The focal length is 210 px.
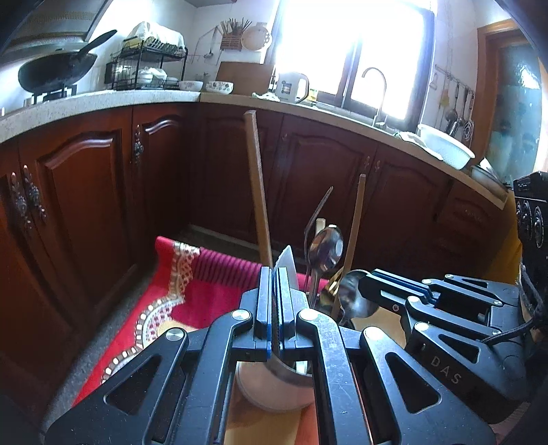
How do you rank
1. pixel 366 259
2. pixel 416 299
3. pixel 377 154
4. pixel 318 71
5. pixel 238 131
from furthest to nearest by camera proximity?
pixel 318 71 > pixel 366 259 > pixel 238 131 > pixel 377 154 > pixel 416 299

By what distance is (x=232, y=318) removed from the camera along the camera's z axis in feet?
0.256

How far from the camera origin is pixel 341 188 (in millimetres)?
873

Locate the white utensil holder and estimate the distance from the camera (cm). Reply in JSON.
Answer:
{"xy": [271, 390], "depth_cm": 13.7}

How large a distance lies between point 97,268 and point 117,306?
0.224 m

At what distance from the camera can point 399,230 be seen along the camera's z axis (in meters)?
0.888

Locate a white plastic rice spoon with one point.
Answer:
(288, 269)

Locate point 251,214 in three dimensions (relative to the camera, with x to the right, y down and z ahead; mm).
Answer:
(-96, -49, 1038)

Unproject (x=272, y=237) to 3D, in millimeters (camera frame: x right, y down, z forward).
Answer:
(5, 68, 1086)

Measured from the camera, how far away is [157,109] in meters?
0.592

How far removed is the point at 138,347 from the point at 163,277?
13.2cm

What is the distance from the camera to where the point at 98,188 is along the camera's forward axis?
0.463 m

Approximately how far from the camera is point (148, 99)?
51.0 cm

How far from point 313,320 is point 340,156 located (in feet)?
2.754

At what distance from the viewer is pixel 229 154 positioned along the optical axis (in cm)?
90.1

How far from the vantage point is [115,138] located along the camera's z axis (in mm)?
461

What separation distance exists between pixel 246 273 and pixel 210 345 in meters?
0.230

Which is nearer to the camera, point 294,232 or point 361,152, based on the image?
point 361,152

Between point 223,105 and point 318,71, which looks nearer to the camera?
point 223,105
